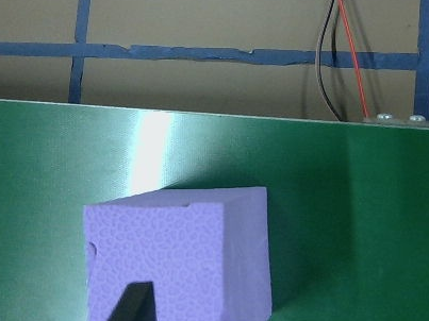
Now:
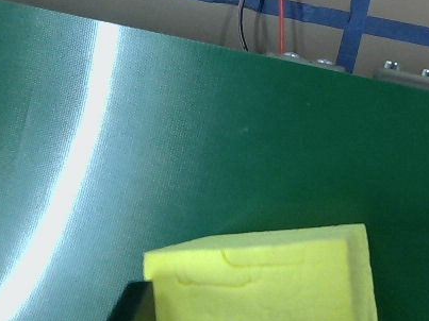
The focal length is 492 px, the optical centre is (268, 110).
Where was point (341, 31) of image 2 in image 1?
[413, 72]
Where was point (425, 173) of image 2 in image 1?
out of view
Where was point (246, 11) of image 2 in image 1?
[322, 69]
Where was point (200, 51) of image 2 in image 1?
[305, 128]
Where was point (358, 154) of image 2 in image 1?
out of view
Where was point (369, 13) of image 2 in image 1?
out of view
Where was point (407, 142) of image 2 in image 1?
out of view
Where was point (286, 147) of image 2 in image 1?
[400, 203]
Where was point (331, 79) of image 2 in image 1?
out of view
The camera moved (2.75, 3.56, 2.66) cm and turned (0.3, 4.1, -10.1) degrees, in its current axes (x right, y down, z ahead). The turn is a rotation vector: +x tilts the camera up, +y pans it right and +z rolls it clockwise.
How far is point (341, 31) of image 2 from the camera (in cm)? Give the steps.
Same point in image 1: (413, 72)
Lens distortion: small
Corrected for the turn = (413, 72) rotated by (-0.3, -4.1, 10.1) degrees = (380, 98)
Disparity in y = 98 - 31 = 67 px
Pixels from centre = 98 - 110 = -12 px
Depth = (focal length * move down - pixels from centre * move ahead) / disparity = (492 * 3.56 - (-12) * 2.66) / 67 = (1751.52 - (-31.92)) / 67 = 1783.44 / 67 = 26.6 cm
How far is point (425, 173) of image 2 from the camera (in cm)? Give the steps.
Same point in image 1: out of view, so can't triangulate
Depth by eye ~ 18.3 cm
